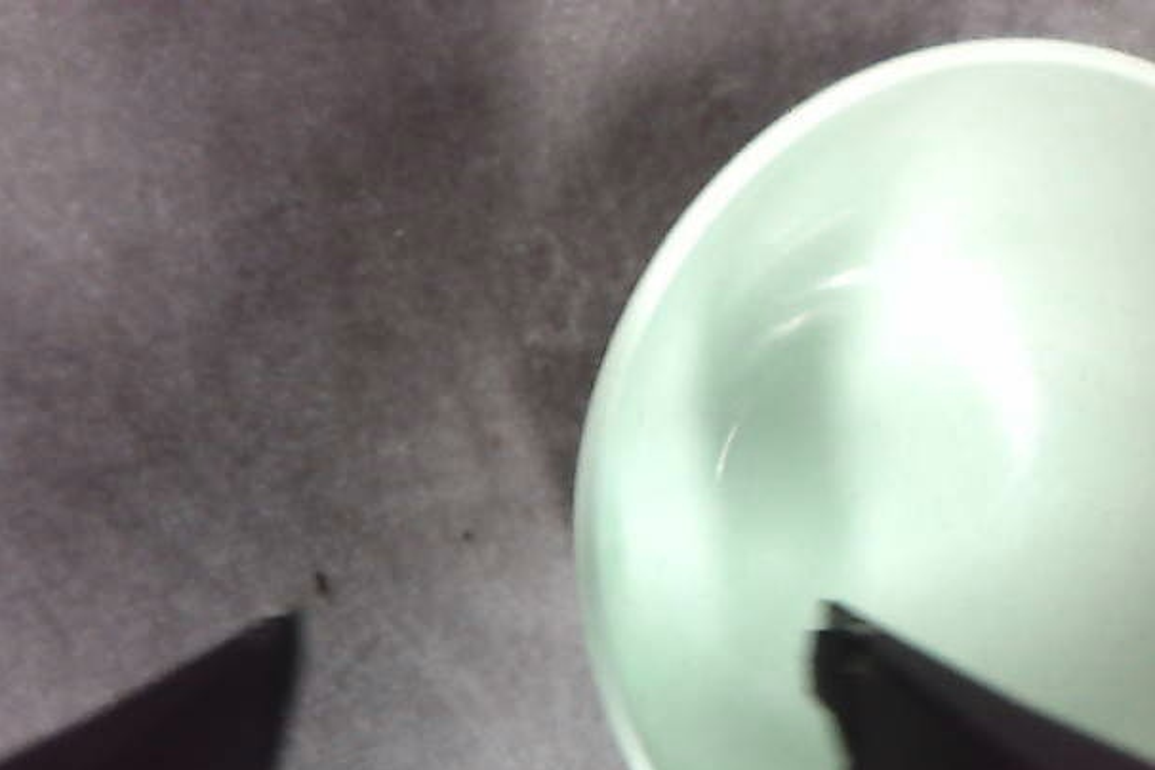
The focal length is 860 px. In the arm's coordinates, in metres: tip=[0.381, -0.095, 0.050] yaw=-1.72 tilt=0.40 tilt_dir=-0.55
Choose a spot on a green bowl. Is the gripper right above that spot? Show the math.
Green bowl: at (873, 399)
Where the gripper would land: (558, 633)
Offset right in the image ≈ 0.075 m
Offset up in the image ≈ 0.040 m
Image right, in the arm's axes = (cos(yaw), sin(yaw)) = (cos(-1.72), sin(-1.72)) = (-0.149, -0.989)
Image up, in the arm's axes = (-sin(yaw), cos(yaw)) = (0.989, -0.149)
Move = offset right × image right + offset up × image up = 0.075 × (-0.149, -0.989) + 0.040 × (0.989, -0.149) = (0.028, -0.080) m
Target = tip + move = (0.381, -0.095) + (0.028, -0.080) = (0.409, -0.175) m
Distance to move = √(0.028² + (-0.080)²) = 0.085 m
Lined up (within 0.02 m)? 0.085 ≥ 0.02, so no
